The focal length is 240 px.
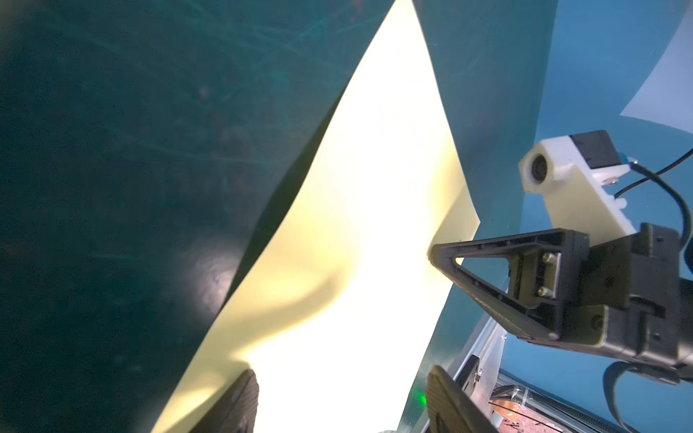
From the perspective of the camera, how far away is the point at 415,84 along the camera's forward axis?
4.70 inches

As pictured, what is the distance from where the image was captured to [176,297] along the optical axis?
0.242 ft

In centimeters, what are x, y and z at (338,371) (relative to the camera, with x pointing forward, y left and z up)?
(14.0, 0.3, -7.8)

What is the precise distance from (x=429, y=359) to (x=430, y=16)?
0.836ft

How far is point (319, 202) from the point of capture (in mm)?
100

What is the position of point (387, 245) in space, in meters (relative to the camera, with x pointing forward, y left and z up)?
(0.136, -0.026, -0.009)

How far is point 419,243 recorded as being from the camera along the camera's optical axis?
0.16m

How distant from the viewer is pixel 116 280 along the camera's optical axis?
0.06 meters

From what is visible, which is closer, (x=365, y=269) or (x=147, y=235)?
(x=147, y=235)

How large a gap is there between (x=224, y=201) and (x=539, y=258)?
0.18 m

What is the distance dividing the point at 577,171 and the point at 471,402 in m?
0.16

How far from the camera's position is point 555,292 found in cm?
13.6

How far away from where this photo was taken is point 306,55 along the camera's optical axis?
0.08 metres

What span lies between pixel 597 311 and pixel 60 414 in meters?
0.20

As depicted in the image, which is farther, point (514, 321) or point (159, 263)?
point (514, 321)

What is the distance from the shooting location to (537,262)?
14.9cm

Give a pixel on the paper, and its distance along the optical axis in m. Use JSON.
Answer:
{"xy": [356, 224], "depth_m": 0.115}

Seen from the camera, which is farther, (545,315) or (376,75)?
(545,315)
